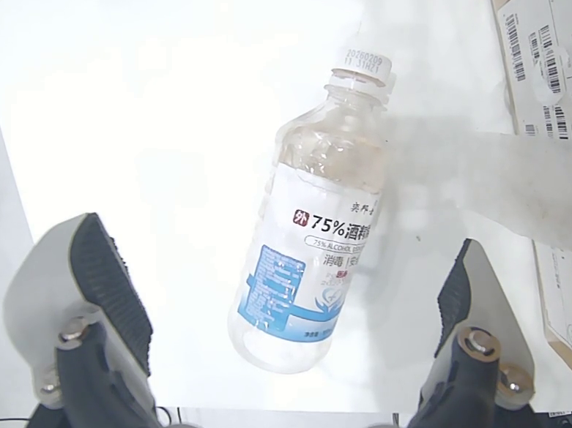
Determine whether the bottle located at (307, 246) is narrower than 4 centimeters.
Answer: No.
